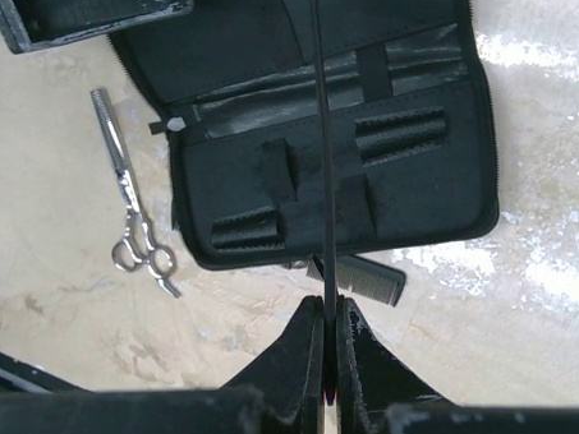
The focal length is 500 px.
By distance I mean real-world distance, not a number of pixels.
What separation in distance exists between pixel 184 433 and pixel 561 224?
0.993 feet

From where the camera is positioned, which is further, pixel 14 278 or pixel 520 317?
pixel 14 278

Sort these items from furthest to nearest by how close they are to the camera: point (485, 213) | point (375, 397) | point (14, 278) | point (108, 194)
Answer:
point (14, 278) > point (108, 194) > point (485, 213) > point (375, 397)

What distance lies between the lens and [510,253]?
0.299 metres

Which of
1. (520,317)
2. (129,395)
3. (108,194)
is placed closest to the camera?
(129,395)

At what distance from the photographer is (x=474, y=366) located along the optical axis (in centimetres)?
32.6

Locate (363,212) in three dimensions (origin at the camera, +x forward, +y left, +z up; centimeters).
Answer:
(31.4, -4.7, 0.3)

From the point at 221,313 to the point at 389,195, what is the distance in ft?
0.566

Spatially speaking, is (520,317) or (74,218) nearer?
(520,317)

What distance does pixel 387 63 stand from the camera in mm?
296

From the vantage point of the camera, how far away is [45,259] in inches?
18.26

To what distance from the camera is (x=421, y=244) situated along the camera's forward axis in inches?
11.90

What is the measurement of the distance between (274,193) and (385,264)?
89 mm

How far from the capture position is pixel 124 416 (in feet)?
0.110

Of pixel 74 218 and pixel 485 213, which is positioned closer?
pixel 485 213

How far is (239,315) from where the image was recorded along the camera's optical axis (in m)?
0.393

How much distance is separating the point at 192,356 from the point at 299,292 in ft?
0.400

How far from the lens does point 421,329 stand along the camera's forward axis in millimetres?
335

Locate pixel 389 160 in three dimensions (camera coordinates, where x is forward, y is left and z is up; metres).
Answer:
(0.305, -0.061, 0.035)

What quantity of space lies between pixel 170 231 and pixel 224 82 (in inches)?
4.98

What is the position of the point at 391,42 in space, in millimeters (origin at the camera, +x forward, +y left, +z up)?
(292, -59, 101)

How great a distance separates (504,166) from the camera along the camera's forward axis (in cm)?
29.0

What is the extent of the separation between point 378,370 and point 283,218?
0.254m
